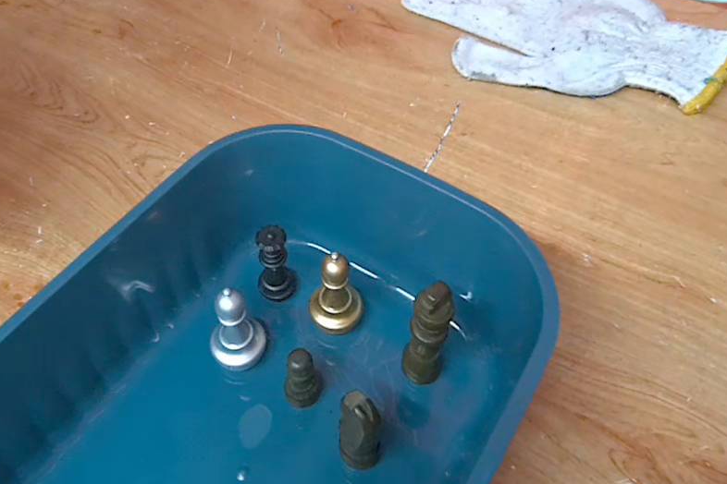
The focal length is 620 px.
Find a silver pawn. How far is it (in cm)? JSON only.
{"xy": [242, 337], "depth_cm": 27.7}
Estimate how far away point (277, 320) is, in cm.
30.0
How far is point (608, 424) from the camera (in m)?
0.26
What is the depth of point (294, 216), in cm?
31.5
